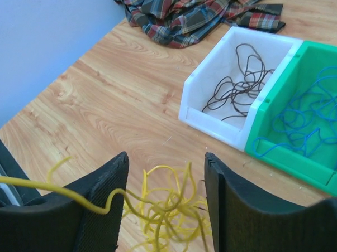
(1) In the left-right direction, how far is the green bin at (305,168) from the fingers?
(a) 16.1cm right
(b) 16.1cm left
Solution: (a) 16.1cm right
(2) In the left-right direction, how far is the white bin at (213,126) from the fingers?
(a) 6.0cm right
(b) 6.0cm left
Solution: (a) 6.0cm right
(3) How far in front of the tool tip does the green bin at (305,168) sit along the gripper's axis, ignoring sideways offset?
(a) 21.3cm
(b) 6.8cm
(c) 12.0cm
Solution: (b) 6.8cm
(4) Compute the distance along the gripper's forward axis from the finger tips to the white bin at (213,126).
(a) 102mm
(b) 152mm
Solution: (b) 152mm
